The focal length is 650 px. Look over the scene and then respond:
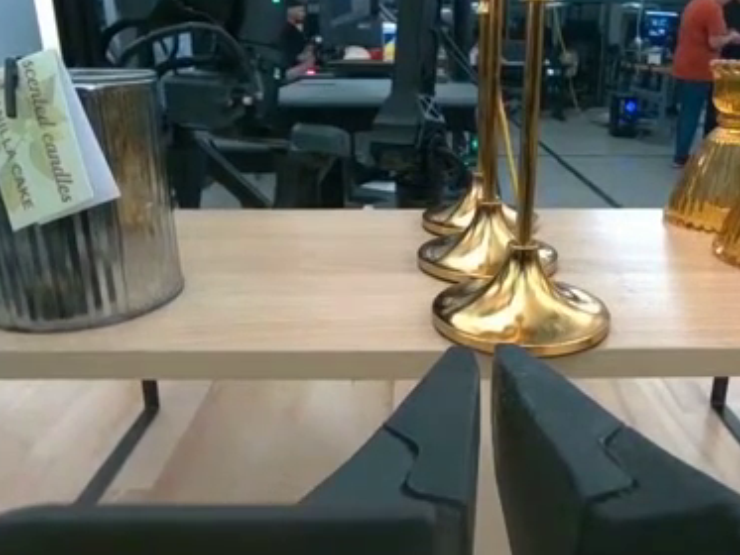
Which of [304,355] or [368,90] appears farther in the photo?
[368,90]

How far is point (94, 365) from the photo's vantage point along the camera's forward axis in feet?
0.77

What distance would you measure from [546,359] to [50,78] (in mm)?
195

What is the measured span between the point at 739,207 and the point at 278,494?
295 millimetres

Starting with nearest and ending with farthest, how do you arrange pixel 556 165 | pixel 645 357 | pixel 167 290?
pixel 645 357 < pixel 167 290 < pixel 556 165

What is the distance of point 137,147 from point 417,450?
0.21 meters

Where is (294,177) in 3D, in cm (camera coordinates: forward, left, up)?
(53.7, 6.1, 8.3)

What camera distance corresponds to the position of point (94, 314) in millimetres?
250

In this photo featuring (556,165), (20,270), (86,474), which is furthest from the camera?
(556,165)

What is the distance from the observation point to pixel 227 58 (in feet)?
1.65

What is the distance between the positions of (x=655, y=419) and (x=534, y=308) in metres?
0.27

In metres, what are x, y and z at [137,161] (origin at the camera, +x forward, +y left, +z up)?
(0.251, 0.087, 0.044)

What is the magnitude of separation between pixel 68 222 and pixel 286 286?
0.295 feet

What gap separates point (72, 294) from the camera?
0.25 meters

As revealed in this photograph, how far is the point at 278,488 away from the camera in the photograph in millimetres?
386

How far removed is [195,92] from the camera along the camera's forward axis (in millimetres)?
488

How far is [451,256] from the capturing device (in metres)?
0.30

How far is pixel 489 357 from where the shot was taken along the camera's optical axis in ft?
0.73

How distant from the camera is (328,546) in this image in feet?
0.12

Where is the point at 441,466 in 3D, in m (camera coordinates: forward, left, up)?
(0.065, -0.007, -0.019)

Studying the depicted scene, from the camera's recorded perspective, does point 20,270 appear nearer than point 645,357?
No

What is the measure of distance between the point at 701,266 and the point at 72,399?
435mm

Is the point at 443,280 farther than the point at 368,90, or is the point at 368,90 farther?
the point at 368,90
